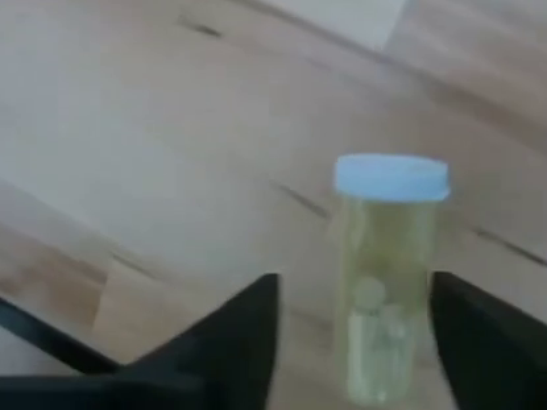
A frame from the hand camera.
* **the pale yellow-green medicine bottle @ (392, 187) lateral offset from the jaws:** 0.3 in right
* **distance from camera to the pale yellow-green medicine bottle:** 4.0 in
